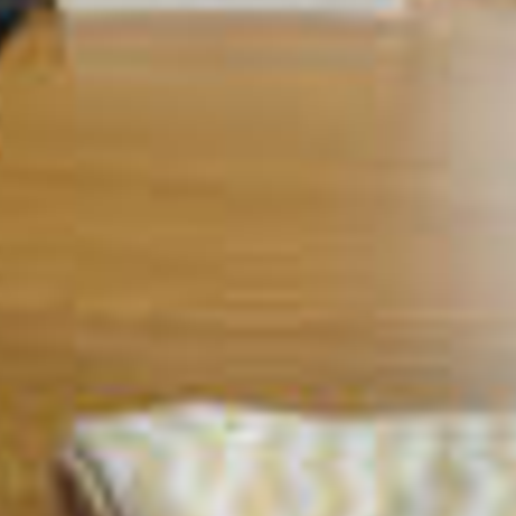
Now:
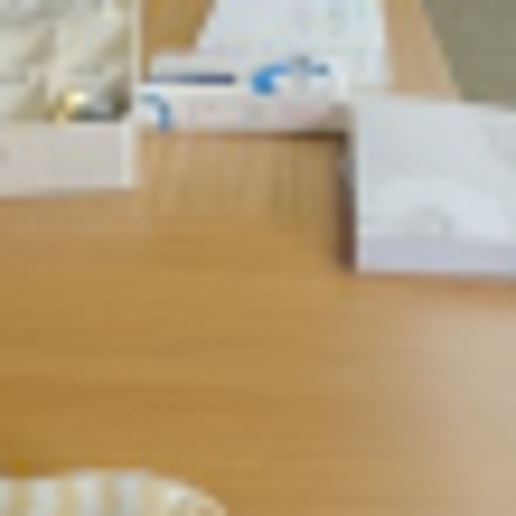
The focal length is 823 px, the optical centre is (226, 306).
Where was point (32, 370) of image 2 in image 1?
[372, 186]
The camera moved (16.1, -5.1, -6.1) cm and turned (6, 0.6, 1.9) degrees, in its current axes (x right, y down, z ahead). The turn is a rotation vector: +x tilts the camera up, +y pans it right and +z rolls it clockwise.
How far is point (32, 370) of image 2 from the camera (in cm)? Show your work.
Same point in image 1: (372, 186)
Lens distortion: small
Without the rotation = (372, 186) rotated by (-6, -0.6, -1.9) degrees = (359, 269)
Disparity in x = 359 − 32 = 327 px
Pixels from centre = 359 − 226 = 133 px
Depth = (focal length × move right − pixels from centre × move ahead) / disparity = (823 × 16.1 − 133 × (-6.1)) / 327 = (13250.3 − (-811.3)) / 327 = 14061.6 / 327 = 43.0 cm
